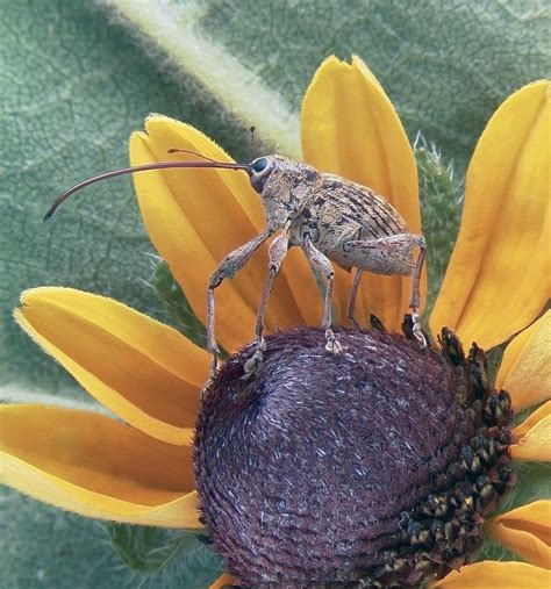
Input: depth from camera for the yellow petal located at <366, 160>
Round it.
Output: ~8 cm
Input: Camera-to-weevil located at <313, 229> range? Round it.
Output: ~8 cm
